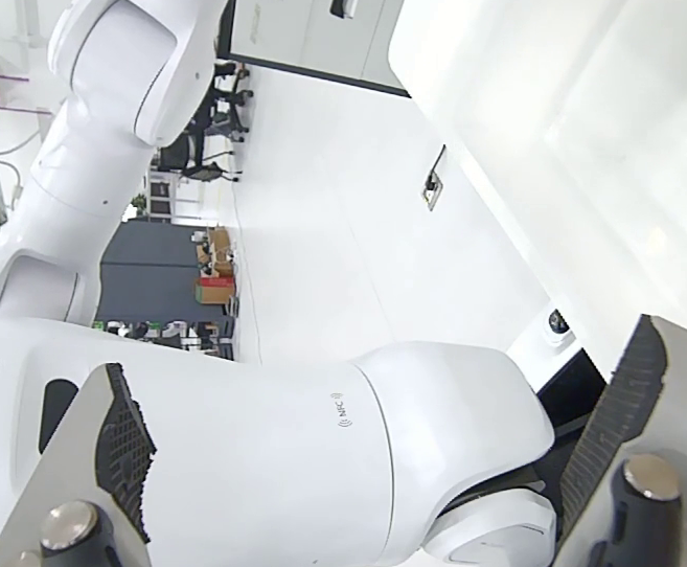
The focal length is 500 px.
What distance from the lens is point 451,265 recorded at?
1.824 m

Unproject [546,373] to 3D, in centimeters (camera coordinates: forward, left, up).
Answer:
(89.8, -36.8, -17.0)

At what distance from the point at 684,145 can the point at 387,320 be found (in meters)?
1.980

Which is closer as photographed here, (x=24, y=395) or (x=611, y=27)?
(x=24, y=395)

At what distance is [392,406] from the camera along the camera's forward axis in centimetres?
48.1

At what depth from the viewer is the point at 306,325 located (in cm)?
314.5

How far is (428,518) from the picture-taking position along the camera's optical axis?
17.58 inches

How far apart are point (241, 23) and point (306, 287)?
2.360m

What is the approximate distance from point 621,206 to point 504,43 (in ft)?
0.532

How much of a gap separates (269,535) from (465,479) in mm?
181

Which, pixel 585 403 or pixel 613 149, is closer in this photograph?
pixel 613 149

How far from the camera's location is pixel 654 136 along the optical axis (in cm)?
36.9

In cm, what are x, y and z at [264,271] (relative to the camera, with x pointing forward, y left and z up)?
(404.6, 66.8, 7.8)

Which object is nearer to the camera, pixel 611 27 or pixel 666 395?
pixel 666 395

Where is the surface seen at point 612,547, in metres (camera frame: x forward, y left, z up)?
(0.065, -0.038, -0.038)

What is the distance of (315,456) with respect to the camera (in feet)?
1.424

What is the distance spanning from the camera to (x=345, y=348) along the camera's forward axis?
2.676 m

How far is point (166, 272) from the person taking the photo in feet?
14.298

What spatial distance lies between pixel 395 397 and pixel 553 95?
321 mm

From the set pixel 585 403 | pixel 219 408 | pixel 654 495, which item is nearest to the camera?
pixel 654 495

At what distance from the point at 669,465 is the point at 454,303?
1.756 metres

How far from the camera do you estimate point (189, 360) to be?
48.0 cm

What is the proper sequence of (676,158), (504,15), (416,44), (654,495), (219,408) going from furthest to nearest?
(416,44), (219,408), (504,15), (676,158), (654,495)
